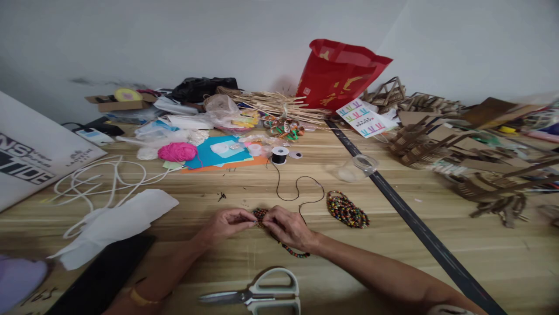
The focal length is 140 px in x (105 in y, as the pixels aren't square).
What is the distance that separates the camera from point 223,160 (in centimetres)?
50.1

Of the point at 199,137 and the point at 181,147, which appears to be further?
the point at 199,137

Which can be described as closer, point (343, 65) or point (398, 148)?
point (343, 65)

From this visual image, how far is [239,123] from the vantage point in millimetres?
636

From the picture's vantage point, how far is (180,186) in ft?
1.32

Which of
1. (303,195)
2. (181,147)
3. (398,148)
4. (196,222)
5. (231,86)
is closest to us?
(196,222)

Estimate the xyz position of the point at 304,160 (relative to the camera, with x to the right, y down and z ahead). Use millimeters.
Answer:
(122, 0, 539)

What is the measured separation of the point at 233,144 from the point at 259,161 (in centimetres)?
16.1

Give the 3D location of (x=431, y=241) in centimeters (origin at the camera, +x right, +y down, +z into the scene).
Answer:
(39.3, 26.7, 33.7)

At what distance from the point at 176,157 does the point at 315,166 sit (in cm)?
48.4

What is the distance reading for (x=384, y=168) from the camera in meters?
0.55

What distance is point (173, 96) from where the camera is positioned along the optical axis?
65.9 cm

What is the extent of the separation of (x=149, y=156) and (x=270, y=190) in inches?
17.55

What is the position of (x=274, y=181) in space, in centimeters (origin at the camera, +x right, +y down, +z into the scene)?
(0.1, 9.1, 44.2)

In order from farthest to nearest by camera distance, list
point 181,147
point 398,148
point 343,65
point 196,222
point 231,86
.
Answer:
point 231,86 → point 398,148 → point 343,65 → point 181,147 → point 196,222

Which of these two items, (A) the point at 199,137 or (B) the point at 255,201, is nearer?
(B) the point at 255,201

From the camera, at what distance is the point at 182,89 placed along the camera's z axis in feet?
1.90

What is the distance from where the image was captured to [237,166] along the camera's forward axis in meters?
0.48

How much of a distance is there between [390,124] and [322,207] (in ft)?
2.64

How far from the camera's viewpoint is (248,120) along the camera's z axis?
65.1cm

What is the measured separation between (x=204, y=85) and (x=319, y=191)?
2.589 feet

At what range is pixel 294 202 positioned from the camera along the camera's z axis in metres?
0.39

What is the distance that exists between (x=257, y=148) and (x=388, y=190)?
49.2 centimetres
